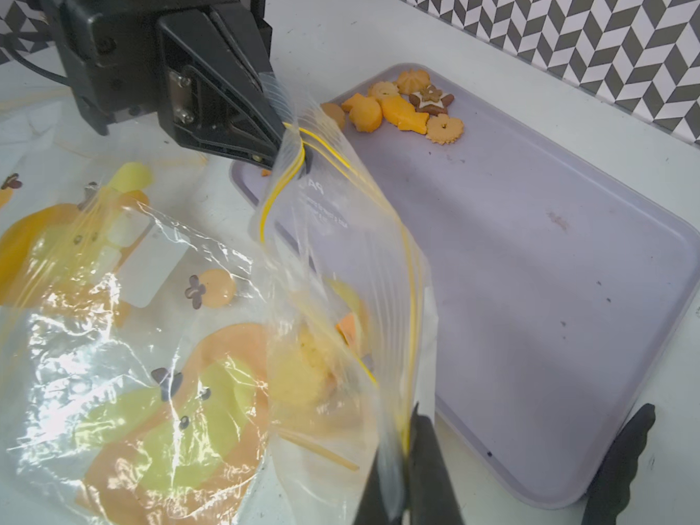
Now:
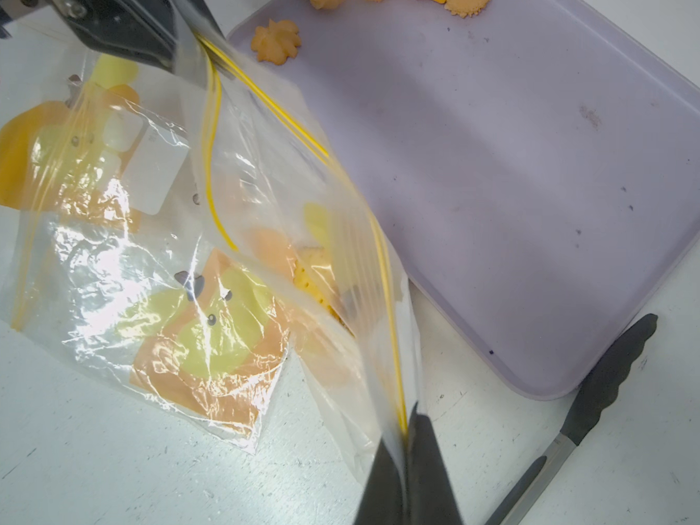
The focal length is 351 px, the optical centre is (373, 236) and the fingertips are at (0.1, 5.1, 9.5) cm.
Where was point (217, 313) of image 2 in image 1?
[191, 414]
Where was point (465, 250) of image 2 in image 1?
[455, 344]
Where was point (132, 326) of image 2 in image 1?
[92, 431]
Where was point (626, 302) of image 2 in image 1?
[621, 393]
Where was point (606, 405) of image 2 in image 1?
[620, 511]
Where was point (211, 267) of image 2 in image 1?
[193, 363]
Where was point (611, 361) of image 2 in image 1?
[617, 459]
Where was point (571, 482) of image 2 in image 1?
out of view
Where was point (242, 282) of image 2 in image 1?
[223, 379]
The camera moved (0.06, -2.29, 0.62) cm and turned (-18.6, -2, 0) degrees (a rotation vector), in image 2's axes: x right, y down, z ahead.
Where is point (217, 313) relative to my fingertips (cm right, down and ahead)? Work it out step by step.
In image 1: (191, 414)
Lens distortion: small, but non-square pixels can throw off triangulation
Depth by eye ≈ 25.3 cm
Right of the camera ≈ -11.3 cm
Down from the camera ≈ 5.2 cm
From the fingertips = (right, down, depth) - fingertips = (-11.3, 5.2, 25.3) - (0.1, 5.1, 9.5) = (-11.4, 0.1, 15.8) cm
Would closing now pinch that exact spot? no
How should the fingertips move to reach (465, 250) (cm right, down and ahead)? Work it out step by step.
In image 1: (455, 344)
Lens distortion: small, but non-square pixels can throw off triangulation
Depth by eye ≈ 26.7 cm
Right of the camera = (x - centre x) · depth / focal length = (465 - 373) · 26.7 / 351 = 7.0 cm
Down from the camera = (y - centre y) · depth / focal length = (250 - 236) · 26.7 / 351 = 1.1 cm
From the fingertips = (right, down, depth) - fingertips = (7.0, 1.1, 26.7) - (0.1, 5.1, 9.5) = (6.9, -4.0, 17.2) cm
Would closing now pinch that exact spot? no
